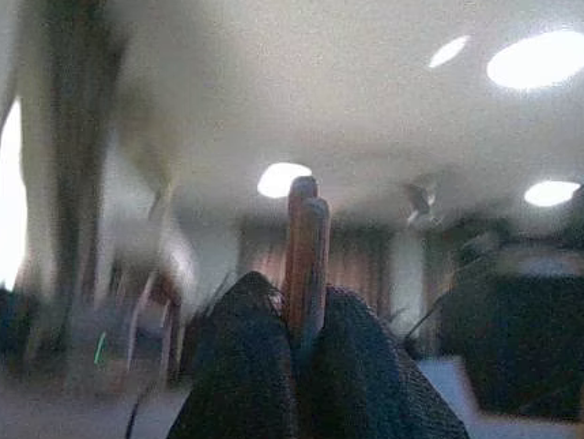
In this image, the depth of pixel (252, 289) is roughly 8.8 centimeters.
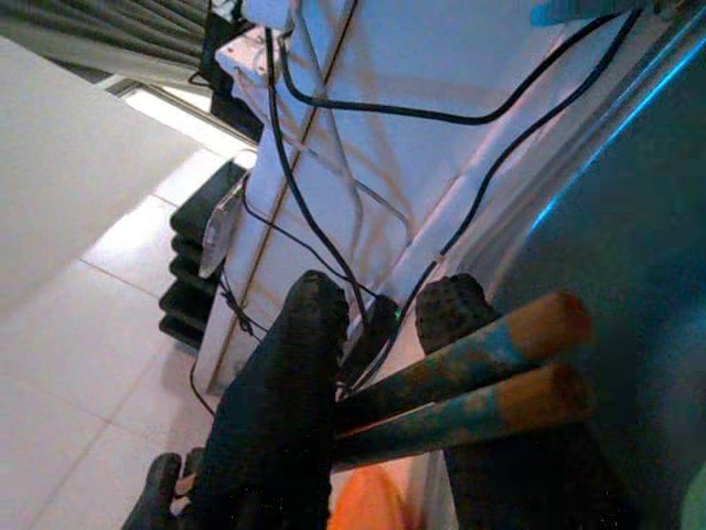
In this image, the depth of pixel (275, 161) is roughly 48.1 centimeters.
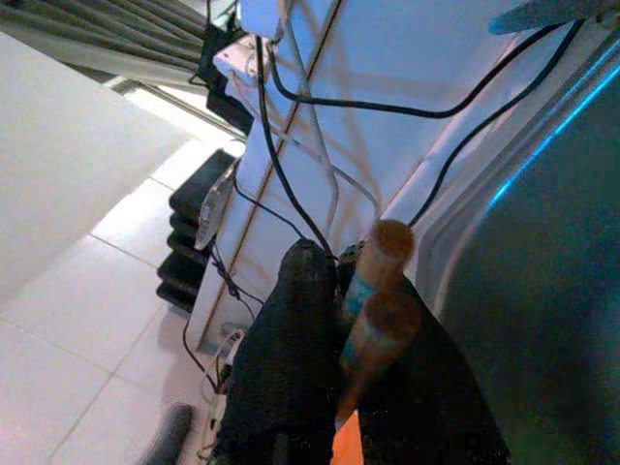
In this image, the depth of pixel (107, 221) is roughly 105.9 centimeters.
